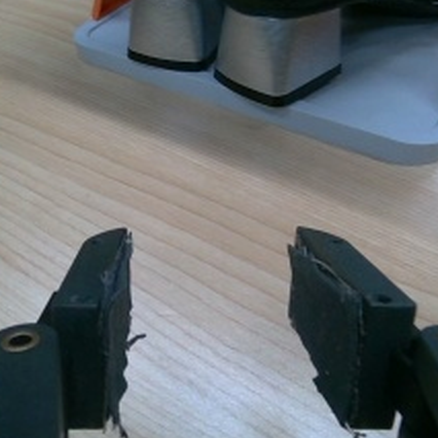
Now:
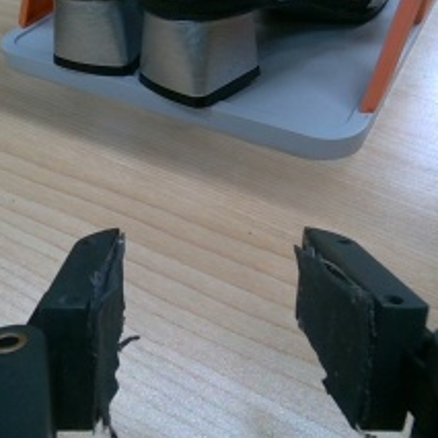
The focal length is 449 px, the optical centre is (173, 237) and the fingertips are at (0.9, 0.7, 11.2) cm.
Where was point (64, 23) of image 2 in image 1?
[141, 18]
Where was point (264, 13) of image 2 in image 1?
[344, 6]
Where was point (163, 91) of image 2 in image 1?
[240, 89]
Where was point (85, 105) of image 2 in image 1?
[157, 101]
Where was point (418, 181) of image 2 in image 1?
out of view
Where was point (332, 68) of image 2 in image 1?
[420, 67]
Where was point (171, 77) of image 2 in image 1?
[250, 74]
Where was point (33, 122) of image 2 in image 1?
[106, 116]
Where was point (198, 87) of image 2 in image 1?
[278, 86]
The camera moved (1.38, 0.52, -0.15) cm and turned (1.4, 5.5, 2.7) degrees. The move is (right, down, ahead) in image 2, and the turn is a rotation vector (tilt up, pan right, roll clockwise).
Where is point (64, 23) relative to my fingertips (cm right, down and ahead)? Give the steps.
Match in image 1: (141, 18)
Lens distortion: small
With the camera's turn undone = (141, 18) rotated by (-1.4, -5.5, -2.7) degrees = (88, 32)
Disparity in x = 88 - 64 = 24 px
Pixels from centre = 88 - 173 = -85 px
Depth = (focal length * move right - pixels from centre * move ahead) / disparity = (449 * 1.38 - (-85) * (-0.15)) / 24 = (619.62 - 12.75) / 24 = 606.87 / 24 = 25.3 cm
Right of the camera ~ -6.2 cm
Down from the camera ~ -12.2 cm
From the fingertips = (right, down, depth) - fingertips = (-6.2, -12.2, 25.3) - (0.9, 0.7, 11.2) = (-7.1, -12.9, 14.1) cm
Would the fingertips close on that exact spot? no
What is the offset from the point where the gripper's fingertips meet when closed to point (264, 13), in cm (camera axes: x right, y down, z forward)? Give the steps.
Match in image 1: (344, 6)
Lens distortion: small, but the parallax is too slight for a reliable depth
Depth ~ 30.4 cm
Right of the camera = (x - centre x) * depth / focal length = (264 - 173) * 30.4 / 449 = 6.2 cm
Down from the camera = (y - centre y) * depth / focal length = (13 - 237) * 30.4 / 449 = -15.2 cm
From the fingertips = (right, down, depth) - fingertips = (6.2, -15.2, 30.4) - (0.9, 0.7, 11.2) = (5.3, -15.9, 19.2) cm
Would the fingertips close on that exact spot? no
